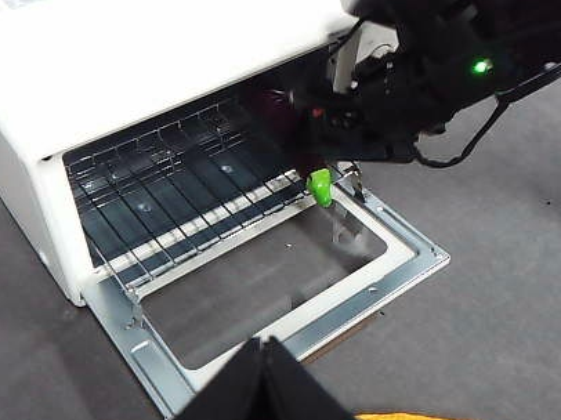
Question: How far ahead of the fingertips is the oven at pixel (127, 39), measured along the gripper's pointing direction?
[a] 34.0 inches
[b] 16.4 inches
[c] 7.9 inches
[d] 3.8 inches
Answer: [b]

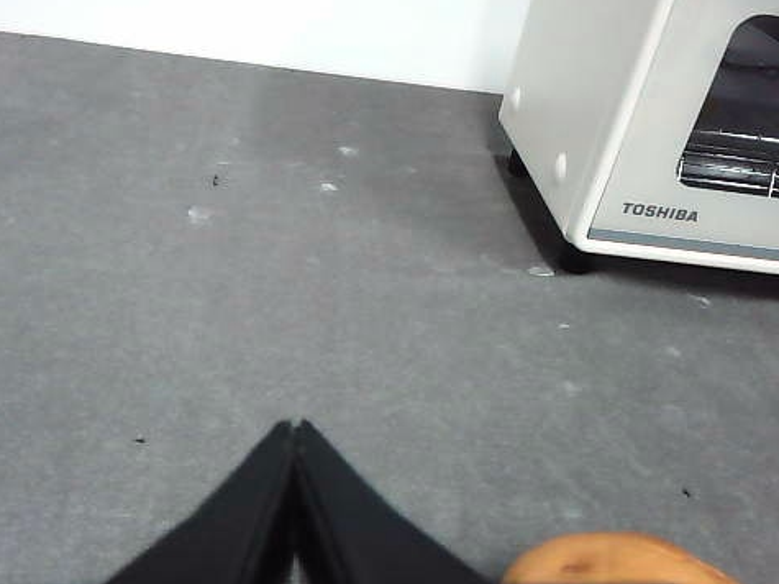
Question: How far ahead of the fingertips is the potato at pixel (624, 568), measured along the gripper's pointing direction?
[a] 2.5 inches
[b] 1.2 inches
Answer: [a]

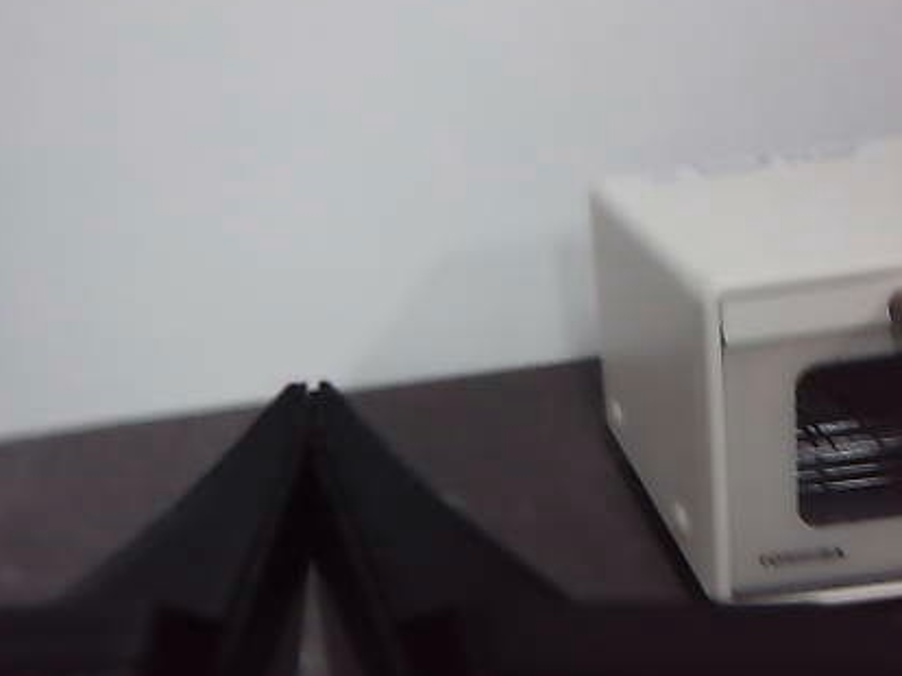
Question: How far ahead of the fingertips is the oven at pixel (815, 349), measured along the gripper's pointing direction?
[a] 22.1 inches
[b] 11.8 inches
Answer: [b]

